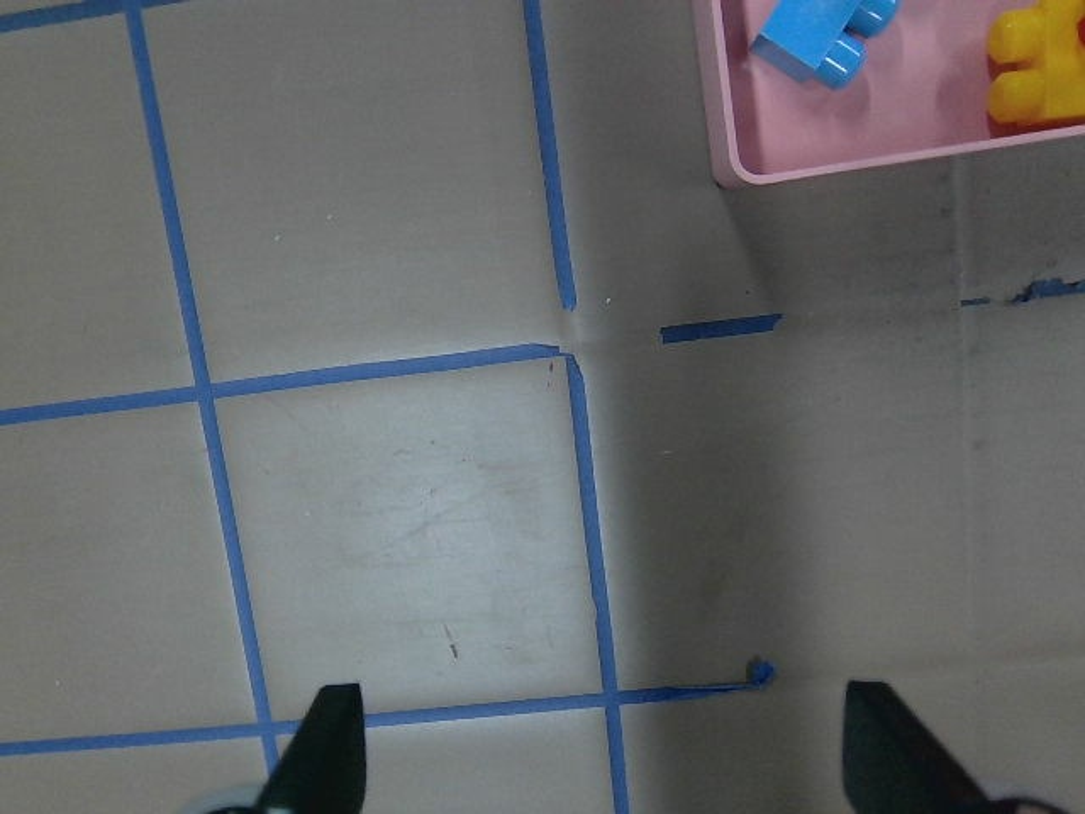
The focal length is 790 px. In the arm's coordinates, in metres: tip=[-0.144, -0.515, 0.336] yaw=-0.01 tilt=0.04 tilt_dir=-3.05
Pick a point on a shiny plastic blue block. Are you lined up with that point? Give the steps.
Shiny plastic blue block: pixel (807, 34)
Spot straight below the gripper: (593, 436)
Gap right in the image: about 0.119 m
Gap up in the image: about 0.226 m
Image right, in the arm's axes = (cos(yaw), sin(yaw)) = (cos(-0.01), sin(-0.01)) = (1.000, -0.010)
Image up, in the arm's axes = (-sin(yaw), cos(yaw)) = (0.010, 1.000)
Move = gap right * image right + gap up * image up = 0.119 * (1.000, -0.010) + 0.226 * (0.010, 1.000) = (0.121, 0.225) m
Goal = tip + move = (-0.144, -0.515) + (0.121, 0.225) = (-0.023, -0.290) m
Length of the move = sqrt(0.121^2 + 0.225^2) = 0.255 m
Lined up (within 0.02 m)? 0.255 >= 0.02, so no
